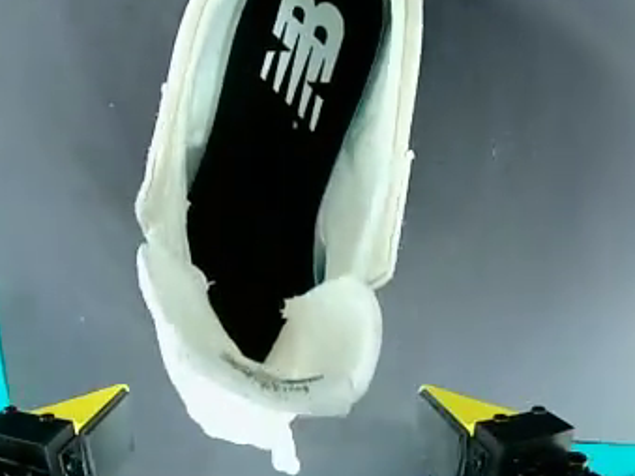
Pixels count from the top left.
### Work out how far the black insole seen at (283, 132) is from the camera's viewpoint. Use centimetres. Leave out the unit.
16.3

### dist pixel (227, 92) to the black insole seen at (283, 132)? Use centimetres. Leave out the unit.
3.0

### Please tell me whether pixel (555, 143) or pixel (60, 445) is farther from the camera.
pixel (555, 143)

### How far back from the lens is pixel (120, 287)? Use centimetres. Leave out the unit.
23.8

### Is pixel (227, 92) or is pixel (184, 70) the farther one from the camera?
pixel (227, 92)

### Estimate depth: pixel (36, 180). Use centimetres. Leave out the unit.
21.2

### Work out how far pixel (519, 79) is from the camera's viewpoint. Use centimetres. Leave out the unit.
18.7

